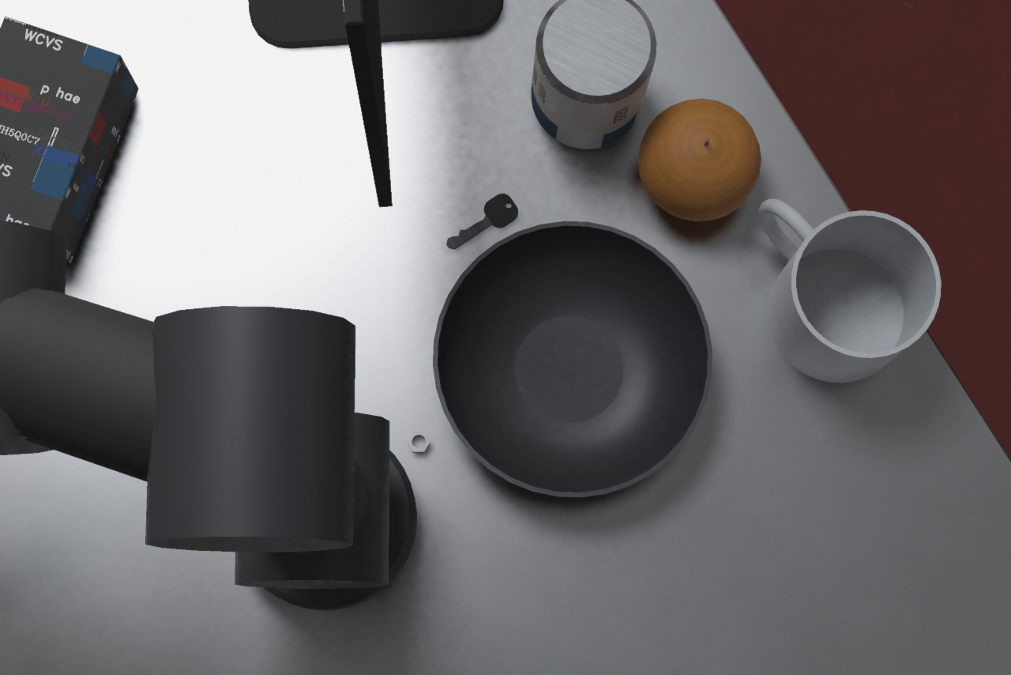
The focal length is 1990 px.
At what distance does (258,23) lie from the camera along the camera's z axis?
1.319 meters

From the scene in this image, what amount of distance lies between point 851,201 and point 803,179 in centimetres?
81.8

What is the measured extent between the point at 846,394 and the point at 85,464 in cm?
49.2

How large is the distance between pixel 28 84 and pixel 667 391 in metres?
0.447

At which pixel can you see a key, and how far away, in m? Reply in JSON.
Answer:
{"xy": [491, 217], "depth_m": 1.306}

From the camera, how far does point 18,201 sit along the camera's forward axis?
48.48 inches

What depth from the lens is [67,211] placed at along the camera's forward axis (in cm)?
125.0

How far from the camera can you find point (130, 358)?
85.4cm

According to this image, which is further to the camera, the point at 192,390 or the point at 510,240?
the point at 510,240

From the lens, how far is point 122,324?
0.872 m

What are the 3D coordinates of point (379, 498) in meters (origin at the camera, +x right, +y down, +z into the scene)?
(-0.072, 0.092, 1.144)

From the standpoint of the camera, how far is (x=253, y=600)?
126.2 cm

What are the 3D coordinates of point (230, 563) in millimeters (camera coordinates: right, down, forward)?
(-175, 144, 1266)

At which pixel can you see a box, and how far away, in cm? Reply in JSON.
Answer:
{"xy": [57, 126], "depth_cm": 124.0}

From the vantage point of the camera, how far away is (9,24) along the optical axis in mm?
1252

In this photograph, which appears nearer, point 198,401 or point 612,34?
point 198,401

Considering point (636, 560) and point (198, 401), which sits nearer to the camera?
point (198, 401)

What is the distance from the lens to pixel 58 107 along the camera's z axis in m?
1.243

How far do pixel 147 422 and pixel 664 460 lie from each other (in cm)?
46.6
